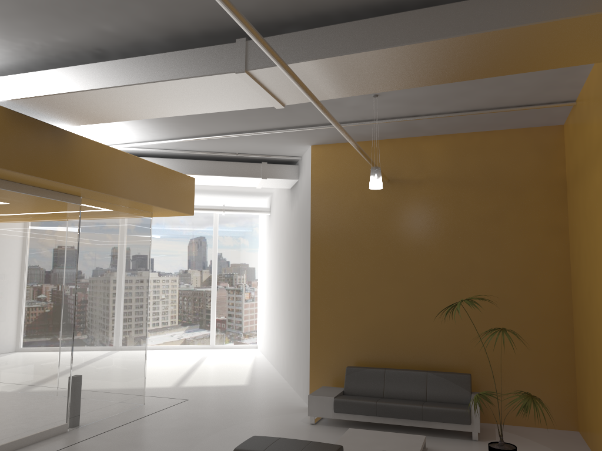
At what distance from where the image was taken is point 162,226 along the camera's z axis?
16.5m

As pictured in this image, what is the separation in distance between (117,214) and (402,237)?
4609mm

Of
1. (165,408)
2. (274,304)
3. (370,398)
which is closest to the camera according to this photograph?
(370,398)

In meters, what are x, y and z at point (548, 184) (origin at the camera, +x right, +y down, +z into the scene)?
(3.76, -0.63, 7.90)

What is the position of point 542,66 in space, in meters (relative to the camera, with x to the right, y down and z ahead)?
(2.24, -1.47, 4.82)

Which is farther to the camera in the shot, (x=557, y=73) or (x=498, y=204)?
(x=498, y=204)

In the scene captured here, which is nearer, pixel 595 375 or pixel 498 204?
pixel 595 375

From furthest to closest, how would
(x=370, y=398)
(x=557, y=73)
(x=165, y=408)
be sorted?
(x=165, y=408)
(x=370, y=398)
(x=557, y=73)

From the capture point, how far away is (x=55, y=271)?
23.2ft

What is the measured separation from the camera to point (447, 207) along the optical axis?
836cm

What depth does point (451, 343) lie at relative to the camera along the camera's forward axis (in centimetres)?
811

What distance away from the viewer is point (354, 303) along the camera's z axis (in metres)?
8.68

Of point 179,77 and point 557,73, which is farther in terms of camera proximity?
point 557,73

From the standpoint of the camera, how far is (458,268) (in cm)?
820

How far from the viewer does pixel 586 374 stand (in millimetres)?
6739

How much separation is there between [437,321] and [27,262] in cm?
594

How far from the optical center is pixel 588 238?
6335 millimetres

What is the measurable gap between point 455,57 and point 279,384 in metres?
7.90

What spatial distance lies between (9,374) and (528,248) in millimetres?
7319

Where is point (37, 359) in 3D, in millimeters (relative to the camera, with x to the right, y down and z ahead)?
(-3411, 1742, 6760)

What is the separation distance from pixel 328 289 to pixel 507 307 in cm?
282

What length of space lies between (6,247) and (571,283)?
7693 millimetres

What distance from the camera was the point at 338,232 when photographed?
8906 mm
